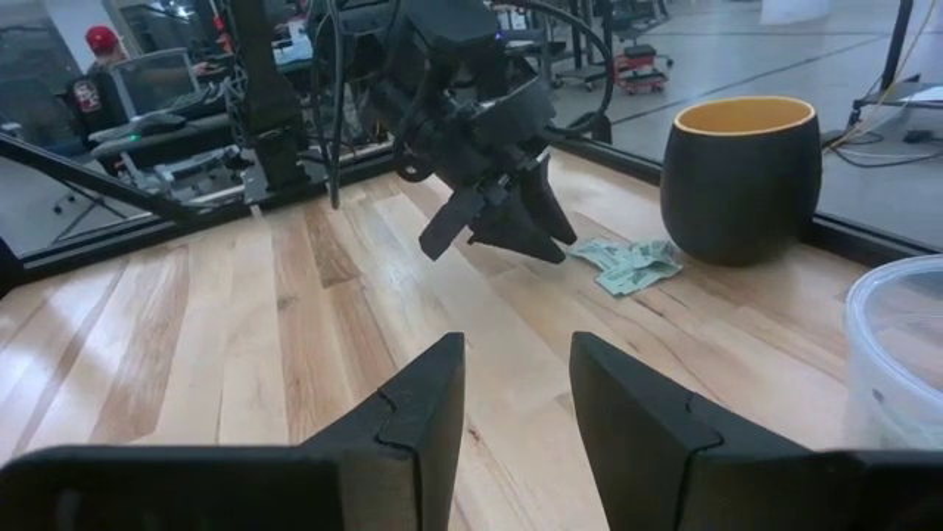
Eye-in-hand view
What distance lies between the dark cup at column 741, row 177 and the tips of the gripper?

26.9 cm

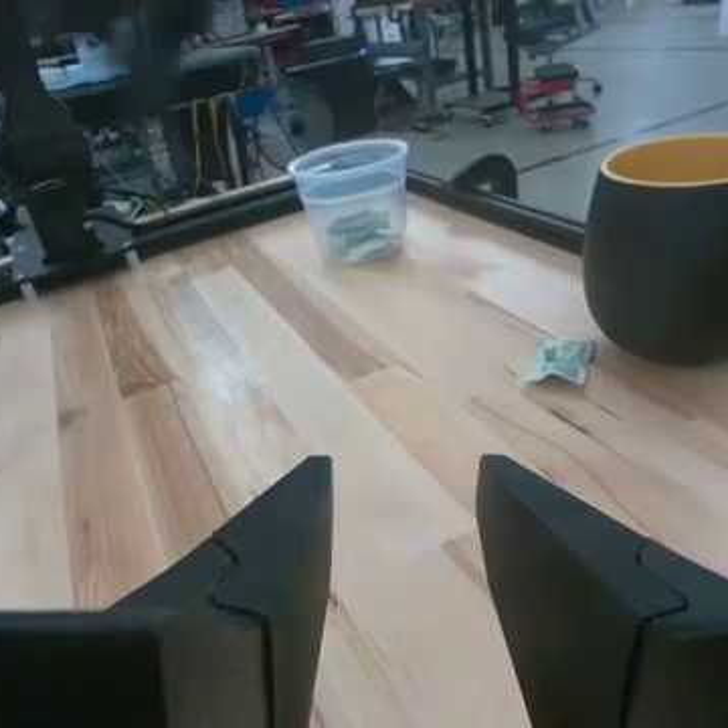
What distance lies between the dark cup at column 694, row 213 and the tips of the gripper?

26.6 cm

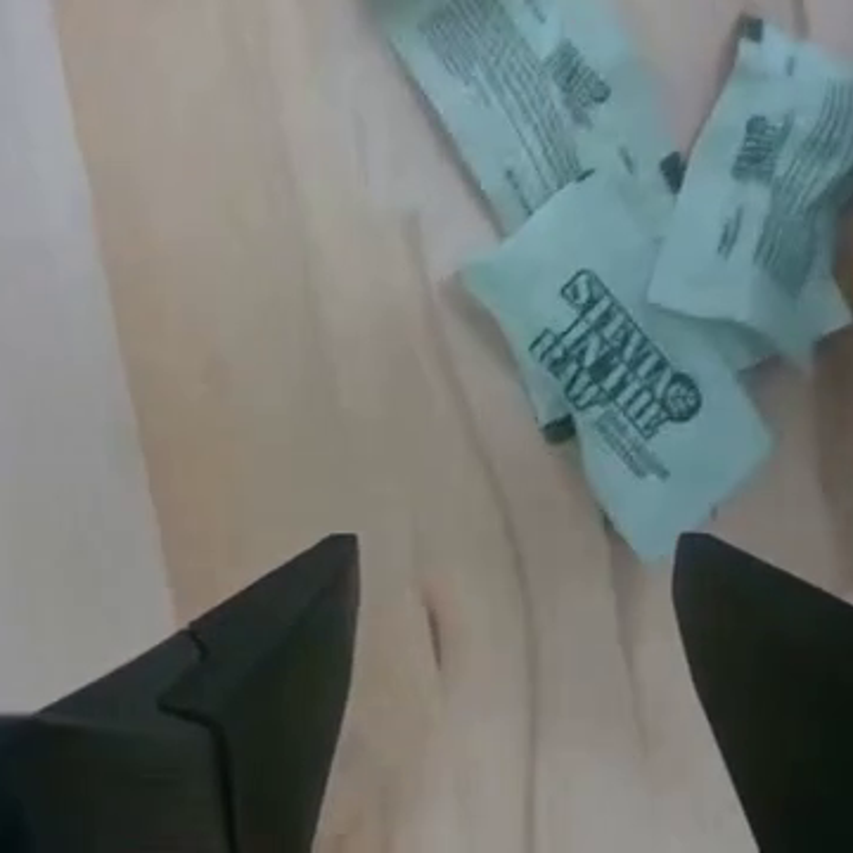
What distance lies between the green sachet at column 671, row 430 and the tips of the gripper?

4.5 cm

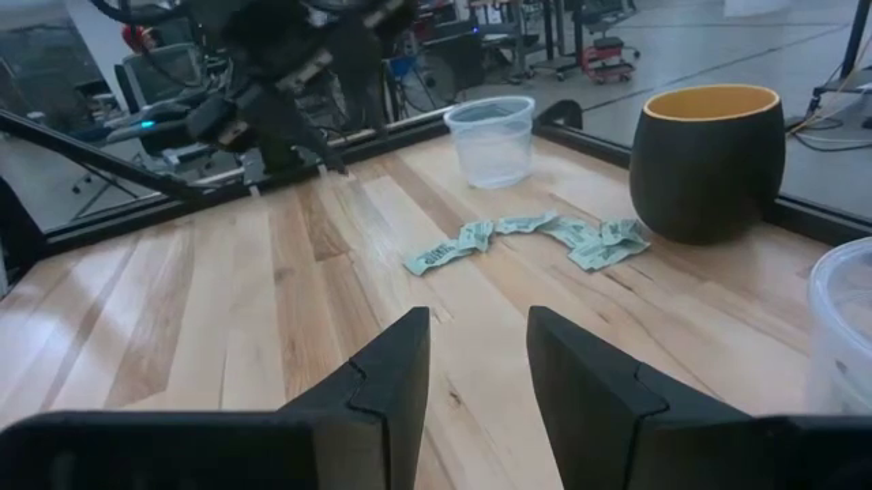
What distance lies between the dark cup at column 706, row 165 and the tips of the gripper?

27.3 cm

